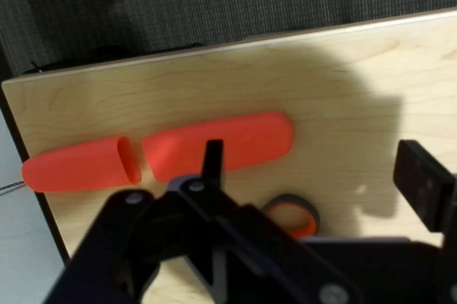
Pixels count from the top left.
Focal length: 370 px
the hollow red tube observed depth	31 centimetres
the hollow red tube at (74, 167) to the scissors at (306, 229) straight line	20 centimetres
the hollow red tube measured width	4 centimetres
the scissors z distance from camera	30 centimetres
